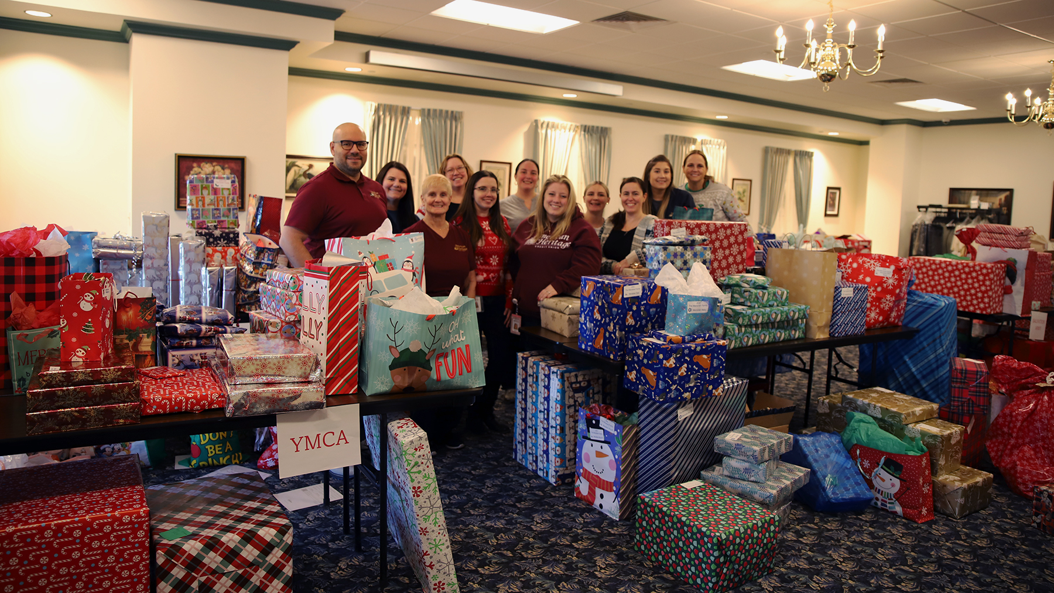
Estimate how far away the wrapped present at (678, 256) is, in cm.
326.8
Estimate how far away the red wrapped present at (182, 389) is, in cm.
192.7
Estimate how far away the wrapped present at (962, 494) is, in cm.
317.2
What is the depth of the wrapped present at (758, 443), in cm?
285.4
